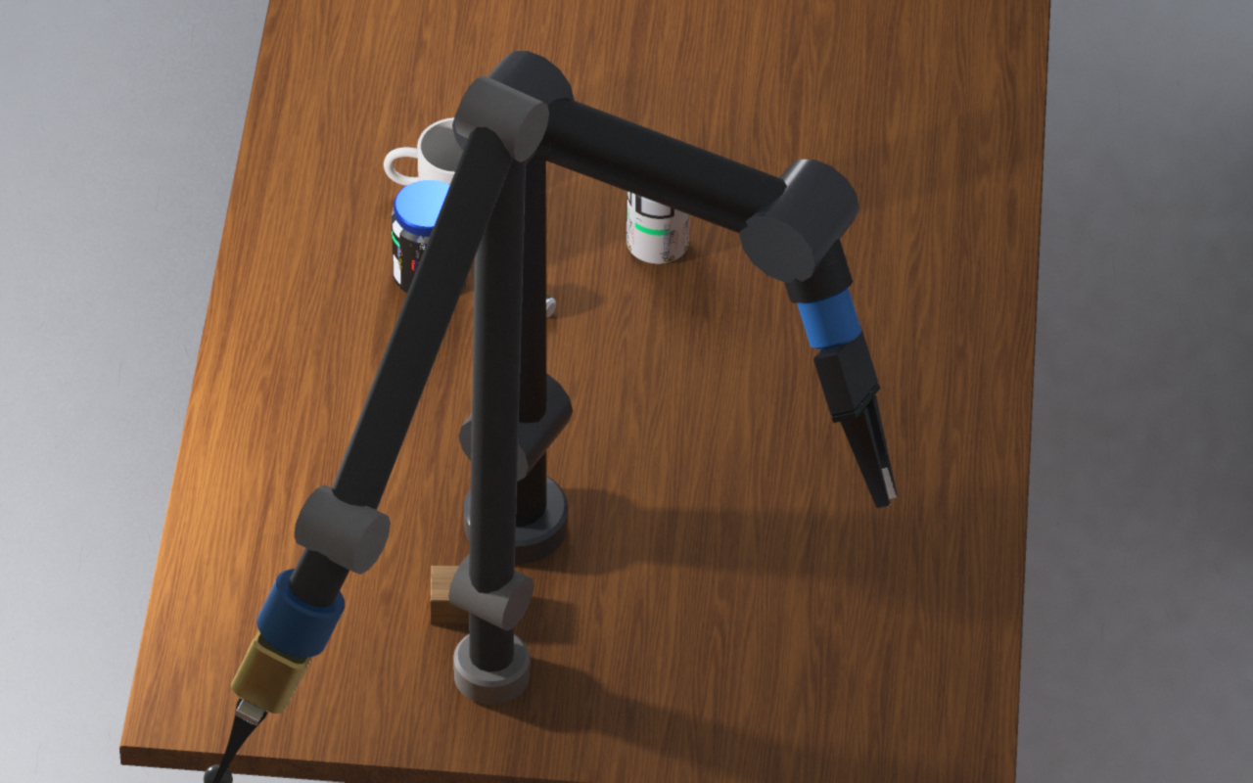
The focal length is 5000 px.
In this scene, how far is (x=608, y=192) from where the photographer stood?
5.36 meters

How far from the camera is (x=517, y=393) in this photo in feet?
15.08

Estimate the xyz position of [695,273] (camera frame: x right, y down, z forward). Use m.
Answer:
(0.073, -0.124, 5.275)

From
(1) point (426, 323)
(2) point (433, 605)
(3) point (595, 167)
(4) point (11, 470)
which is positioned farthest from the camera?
(4) point (11, 470)

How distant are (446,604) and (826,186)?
0.62m

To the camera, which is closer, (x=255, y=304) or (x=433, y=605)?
(x=433, y=605)

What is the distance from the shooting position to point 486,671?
15.938 feet

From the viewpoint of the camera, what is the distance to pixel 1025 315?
17.195ft

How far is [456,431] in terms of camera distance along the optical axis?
16.792 feet

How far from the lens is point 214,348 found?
5.19 m

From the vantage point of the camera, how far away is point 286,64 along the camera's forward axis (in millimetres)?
5482

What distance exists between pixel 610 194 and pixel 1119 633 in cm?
95.3

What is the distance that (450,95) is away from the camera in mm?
5452

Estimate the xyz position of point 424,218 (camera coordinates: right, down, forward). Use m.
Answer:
(-0.209, -0.179, 5.171)

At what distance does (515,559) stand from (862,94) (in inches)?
30.63

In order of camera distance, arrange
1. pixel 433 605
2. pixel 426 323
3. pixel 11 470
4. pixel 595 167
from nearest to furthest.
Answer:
pixel 426 323 → pixel 595 167 → pixel 433 605 → pixel 11 470

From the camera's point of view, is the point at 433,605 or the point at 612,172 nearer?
the point at 612,172

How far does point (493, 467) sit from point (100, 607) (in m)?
1.37

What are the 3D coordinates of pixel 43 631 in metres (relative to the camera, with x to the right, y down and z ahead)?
(-0.686, 0.283, 5.880)

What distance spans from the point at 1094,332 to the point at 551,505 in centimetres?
140.8

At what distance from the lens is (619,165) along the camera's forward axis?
15.053ft

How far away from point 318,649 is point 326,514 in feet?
0.44
